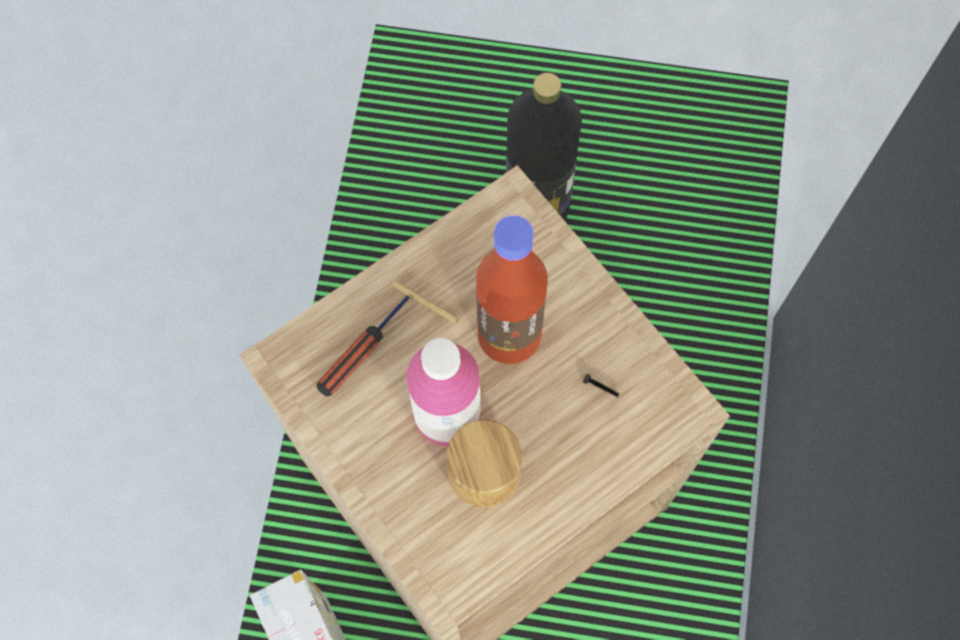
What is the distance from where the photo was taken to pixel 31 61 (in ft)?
9.262

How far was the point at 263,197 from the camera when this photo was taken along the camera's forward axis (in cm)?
270.1

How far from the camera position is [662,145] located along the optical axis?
1.700 meters

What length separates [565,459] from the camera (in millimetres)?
1114

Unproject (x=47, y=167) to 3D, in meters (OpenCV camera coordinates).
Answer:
(-0.957, -0.337, 2.730)

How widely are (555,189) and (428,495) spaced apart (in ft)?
1.823

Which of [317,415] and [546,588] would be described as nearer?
[317,415]

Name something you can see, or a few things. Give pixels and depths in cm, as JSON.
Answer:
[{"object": "bottle", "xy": [511, 294], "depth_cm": 99.7}]

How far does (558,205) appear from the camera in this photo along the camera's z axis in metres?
1.588

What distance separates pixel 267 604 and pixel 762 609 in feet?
4.045

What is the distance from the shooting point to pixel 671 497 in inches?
56.56

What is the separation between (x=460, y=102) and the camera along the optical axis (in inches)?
67.93

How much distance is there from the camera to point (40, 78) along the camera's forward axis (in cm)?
280.8

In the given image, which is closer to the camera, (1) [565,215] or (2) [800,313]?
(1) [565,215]

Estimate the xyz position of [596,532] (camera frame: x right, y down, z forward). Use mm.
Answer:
(122, 223, 1296)

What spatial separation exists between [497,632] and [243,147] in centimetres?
158.3

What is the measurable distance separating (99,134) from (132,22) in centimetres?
29.5

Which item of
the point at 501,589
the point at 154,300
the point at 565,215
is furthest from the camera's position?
the point at 154,300
